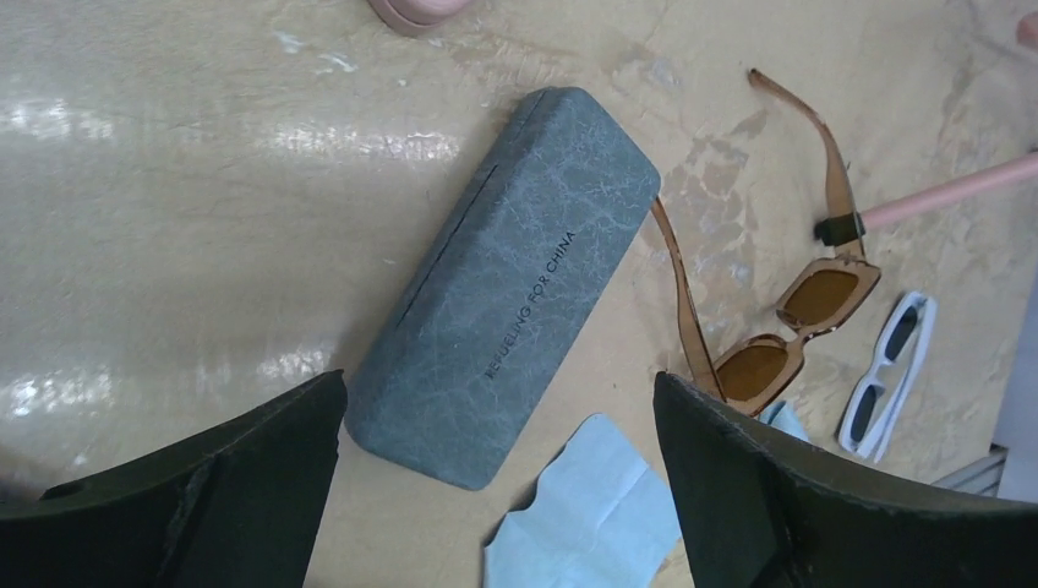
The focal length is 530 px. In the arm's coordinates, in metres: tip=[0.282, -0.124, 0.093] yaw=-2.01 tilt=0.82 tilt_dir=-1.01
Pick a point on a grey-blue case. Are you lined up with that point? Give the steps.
Grey-blue case: pixel (452, 379)
Where the gripper would land if lowered straight down: (434, 343)
Gap right in the image ≈ 0.007 m
Gap up in the image ≈ -0.014 m
Image right, in the arm's axes = (cos(yaw), sin(yaw)) = (cos(-2.01), sin(-2.01)) = (-0.425, -0.905)
Image up, in the arm's axes = (-sin(yaw), cos(yaw)) = (0.905, -0.425)
Move = gap right × image right + gap up × image up = 0.007 × (-0.425, -0.905) + (-0.014) × (0.905, -0.425) = (-0.016, 0.000) m
Target = tip + move = (0.282, -0.124) + (-0.016, 0.000) = (0.266, -0.124) m
Distance to move = √((-0.016)² + 0.000²) = 0.016 m
Lined up (within 0.02 m)? 0.016 < 0.02, so yes
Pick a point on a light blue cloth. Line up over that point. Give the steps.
Light blue cloth: pixel (593, 538)
Where the gripper would land if lowered straight down: (434, 343)
Gap right in the image ≈ 0.109 m
Gap up in the image ≈ -0.140 m
Image right, in the arm's axes = (cos(yaw), sin(yaw)) = (cos(-2.01), sin(-2.01)) = (-0.425, -0.905)
Image up, in the arm's axes = (-sin(yaw), cos(yaw)) = (0.905, -0.425)
Move = gap right × image right + gap up × image up = 0.109 × (-0.425, -0.905) + (-0.140) × (0.905, -0.425) = (-0.173, -0.039) m
Target = tip + move = (0.282, -0.124) + (-0.173, -0.039) = (0.109, -0.163) m
Distance to move = √((-0.173)² + (-0.039)²) = 0.177 m
Already lined up (within 0.02 m)? 0.177 ≥ 0.02, so no
